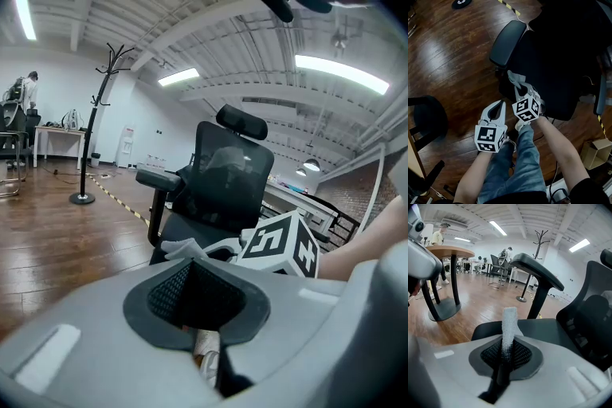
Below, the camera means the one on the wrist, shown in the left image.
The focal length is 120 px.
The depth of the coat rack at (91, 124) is 71 centimeters.
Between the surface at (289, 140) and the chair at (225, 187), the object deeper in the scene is the surface at (289, 140).
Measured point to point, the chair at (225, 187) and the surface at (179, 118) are 440 centimeters apart.
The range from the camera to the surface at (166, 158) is 405 centimeters.
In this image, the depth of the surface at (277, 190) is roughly 74 centimeters.
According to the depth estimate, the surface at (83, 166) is 82 centimeters from the camera.
